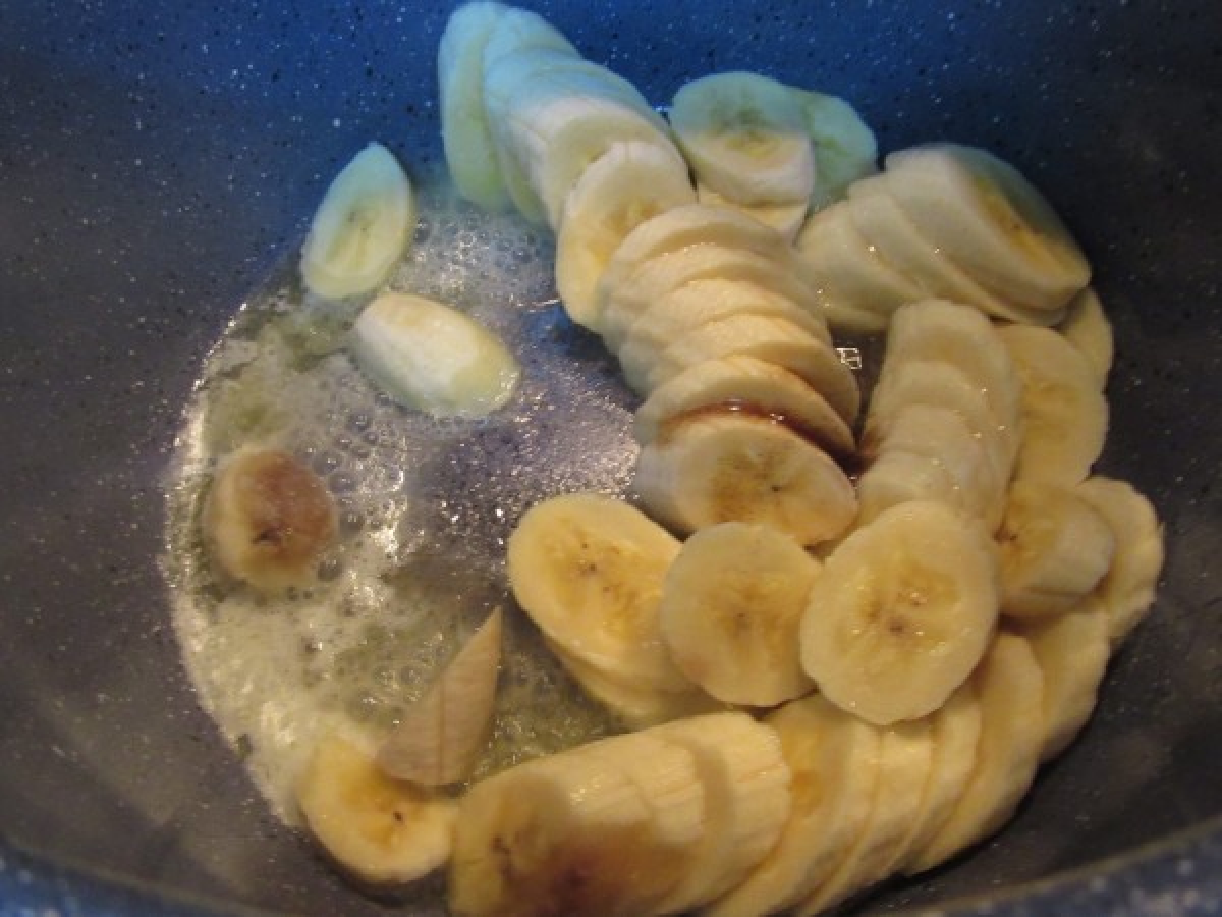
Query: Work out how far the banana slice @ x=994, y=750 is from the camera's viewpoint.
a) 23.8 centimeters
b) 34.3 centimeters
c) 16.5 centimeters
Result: b
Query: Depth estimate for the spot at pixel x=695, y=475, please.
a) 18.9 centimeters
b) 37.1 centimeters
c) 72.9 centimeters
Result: b
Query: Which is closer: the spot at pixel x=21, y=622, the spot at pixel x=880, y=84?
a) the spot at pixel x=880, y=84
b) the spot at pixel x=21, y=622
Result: b
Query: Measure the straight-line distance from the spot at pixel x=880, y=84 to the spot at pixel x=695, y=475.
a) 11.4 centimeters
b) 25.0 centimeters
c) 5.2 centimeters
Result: a
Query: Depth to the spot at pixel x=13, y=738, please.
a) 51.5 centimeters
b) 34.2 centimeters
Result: b
